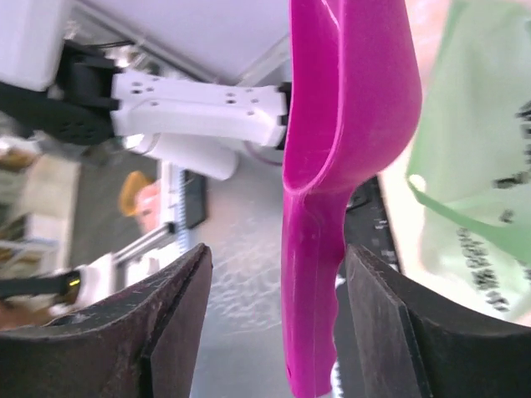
Input: I wonder which is closer to the gripper fingertips, the pale green printed plastic bag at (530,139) or the purple plastic scoop at (355,109).
Output: the purple plastic scoop
